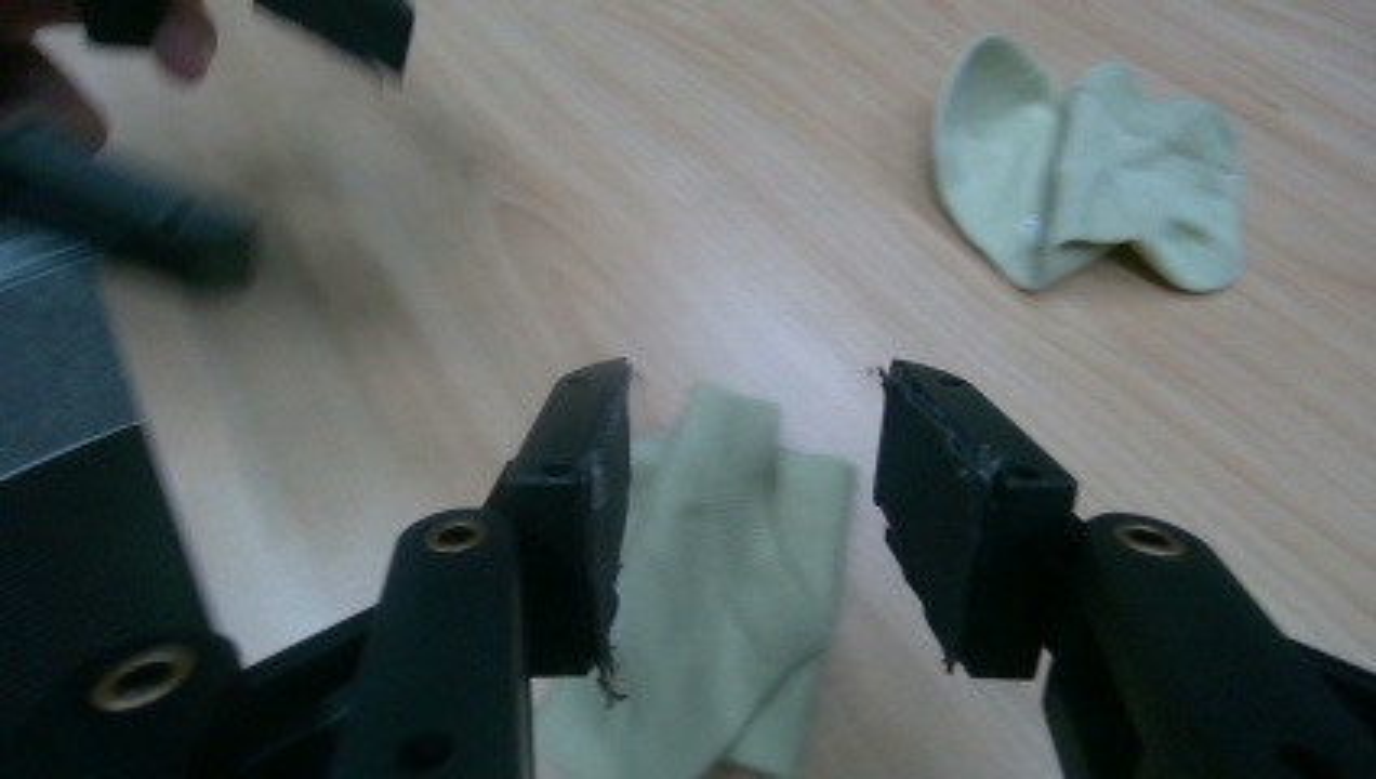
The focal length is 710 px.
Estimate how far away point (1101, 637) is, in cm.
6.4
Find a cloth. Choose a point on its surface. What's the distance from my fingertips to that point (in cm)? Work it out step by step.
Where the fingertips would meet: at (742, 443), depth ≈ 11.2 cm
Cloth: at (1085, 170), depth ≈ 23.7 cm
Ahead = object depth - fingertip depth = 23.7 - 11.2 = 12.5 cm
Right of the fingertips ≈ 12.6 cm
Down from the fingertips ≈ -8.3 cm
Total distance = √(ahead² + right² + down²) = √(12.5² + 12.6² + (-8.3)²) = 19.6 cm
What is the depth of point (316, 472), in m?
0.195
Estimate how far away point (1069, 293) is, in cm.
23.2
